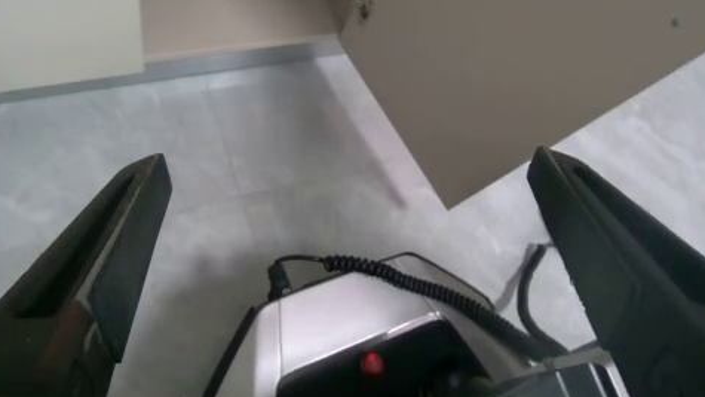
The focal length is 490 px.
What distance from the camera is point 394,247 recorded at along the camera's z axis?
0.945 m

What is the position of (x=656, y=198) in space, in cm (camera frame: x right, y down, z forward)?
(75.6, -0.1, 126.7)

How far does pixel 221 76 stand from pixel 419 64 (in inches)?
13.81

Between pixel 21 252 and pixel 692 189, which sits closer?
pixel 21 252

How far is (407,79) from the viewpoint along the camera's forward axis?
751 millimetres

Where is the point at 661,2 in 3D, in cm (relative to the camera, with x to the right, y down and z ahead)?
(26.5, -16.9, 43.3)

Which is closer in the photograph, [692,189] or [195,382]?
[195,382]

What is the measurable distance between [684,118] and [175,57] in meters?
1.379

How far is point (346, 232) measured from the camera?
0.911 metres

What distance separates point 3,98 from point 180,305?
41.2 cm

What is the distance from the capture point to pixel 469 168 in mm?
708

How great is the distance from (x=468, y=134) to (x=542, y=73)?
15.0cm

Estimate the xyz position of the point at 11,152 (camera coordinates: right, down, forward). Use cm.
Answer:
(-51.3, -6.9, 69.1)

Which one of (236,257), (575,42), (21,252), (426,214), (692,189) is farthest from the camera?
(692,189)

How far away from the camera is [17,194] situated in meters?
0.686

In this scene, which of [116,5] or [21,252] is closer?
[116,5]

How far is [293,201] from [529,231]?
53.1 cm

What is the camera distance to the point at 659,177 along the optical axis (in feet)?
4.249

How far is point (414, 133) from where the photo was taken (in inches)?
30.76

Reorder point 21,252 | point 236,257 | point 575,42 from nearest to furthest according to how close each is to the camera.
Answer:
point 575,42 → point 21,252 → point 236,257

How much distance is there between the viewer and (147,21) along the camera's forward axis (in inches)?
29.71

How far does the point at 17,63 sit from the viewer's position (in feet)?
1.836

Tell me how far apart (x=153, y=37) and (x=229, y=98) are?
0.159m
